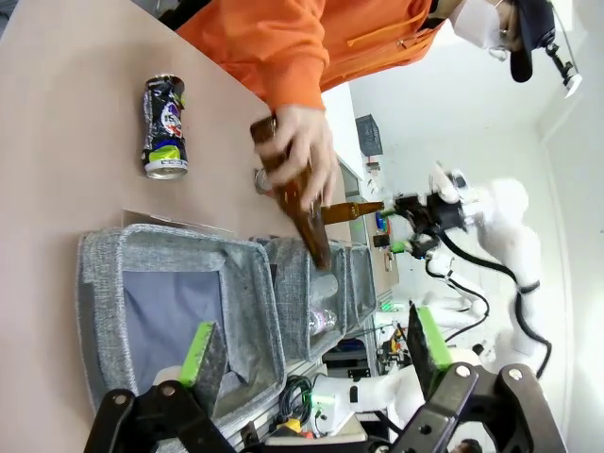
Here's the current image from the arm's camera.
- i need the depth for the Bottle basket at pixel (246, 310)
[cm]
- 52 centimeters
- How far is the spot at (41, 53) from where the picture was taken (cm)?
- 25 centimeters
- Say which is more distant from the camera: the spot at (494, 106) or the spot at (135, 177).
- The spot at (494, 106)
- Between the spot at (229, 282) and the spot at (553, 380), how much farther out is the latter (cm)?
- 238 centimeters
- Work out how far the spot at (488, 107) is from the camera's viewpoint. [cm]
- 284 centimeters
- Camera-to-spot at (581, 291) range (cm)?
- 259 centimeters
- Any idea how far the Bottle basket at pixel (246, 310) is from the spot at (135, 177) (cm)?
- 26 centimeters
